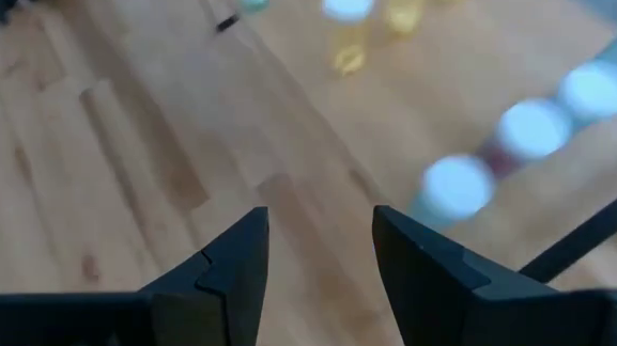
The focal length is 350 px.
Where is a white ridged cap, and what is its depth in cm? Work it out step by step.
Location: (459, 182)
Endpoints: (426, 207), (487, 166)
Apparent size = √((487 − 426)² + (207 − 166)²) = 73 px
True size ≈ 3.1 cm
Distance = focal length × true size ÷ apparent size = 350 × 3.1 ÷ 73 = 14.9 cm
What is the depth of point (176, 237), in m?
0.375
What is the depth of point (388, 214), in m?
0.098
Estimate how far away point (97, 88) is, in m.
0.457
